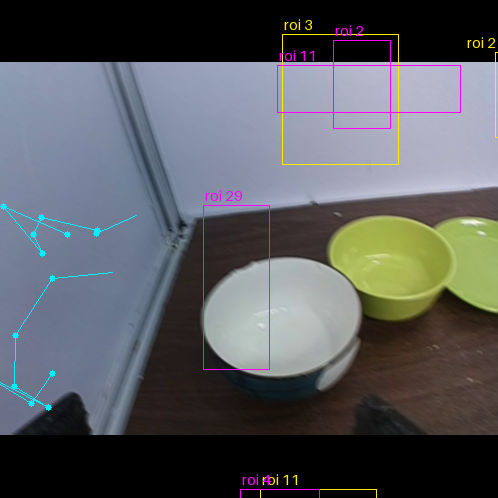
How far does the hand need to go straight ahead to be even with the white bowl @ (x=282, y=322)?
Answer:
~147 mm.
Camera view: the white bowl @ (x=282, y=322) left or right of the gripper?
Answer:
Right.
